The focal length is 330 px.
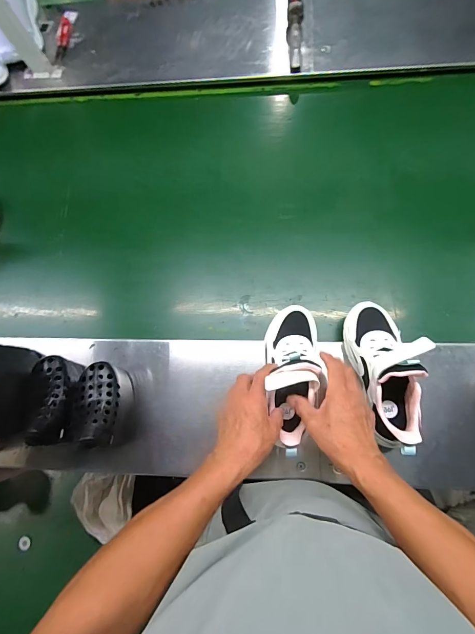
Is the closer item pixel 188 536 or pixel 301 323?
pixel 188 536

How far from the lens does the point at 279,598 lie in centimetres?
23.7

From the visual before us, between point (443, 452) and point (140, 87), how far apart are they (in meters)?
0.939

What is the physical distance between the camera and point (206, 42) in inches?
28.27

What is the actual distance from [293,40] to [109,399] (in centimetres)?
77.4

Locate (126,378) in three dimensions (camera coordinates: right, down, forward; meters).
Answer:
(-0.200, 0.112, 0.591)

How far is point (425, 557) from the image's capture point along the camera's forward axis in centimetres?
31.3

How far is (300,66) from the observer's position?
67.1 centimetres

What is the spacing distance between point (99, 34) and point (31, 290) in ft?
1.980

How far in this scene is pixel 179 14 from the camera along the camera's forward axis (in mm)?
739

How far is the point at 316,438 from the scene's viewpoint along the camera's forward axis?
1.377 ft

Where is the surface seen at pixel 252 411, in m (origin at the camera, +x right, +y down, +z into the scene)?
(0.019, 0.122, 0.422)

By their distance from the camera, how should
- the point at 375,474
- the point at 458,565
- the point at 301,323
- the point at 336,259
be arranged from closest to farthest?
the point at 458,565, the point at 375,474, the point at 301,323, the point at 336,259

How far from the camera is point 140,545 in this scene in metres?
0.314

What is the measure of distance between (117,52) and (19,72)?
0.226 m

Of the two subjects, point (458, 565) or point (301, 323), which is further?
point (301, 323)

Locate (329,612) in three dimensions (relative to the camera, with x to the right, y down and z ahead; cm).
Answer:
(6.3, 20.4, 22.4)

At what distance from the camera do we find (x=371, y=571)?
0.262 meters

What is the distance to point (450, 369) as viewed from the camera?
55.7 centimetres

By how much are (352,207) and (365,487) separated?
0.499 metres

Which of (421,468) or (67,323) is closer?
(421,468)

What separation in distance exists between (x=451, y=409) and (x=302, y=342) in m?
0.287

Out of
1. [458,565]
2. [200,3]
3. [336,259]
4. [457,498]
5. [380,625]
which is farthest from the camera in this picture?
[457,498]
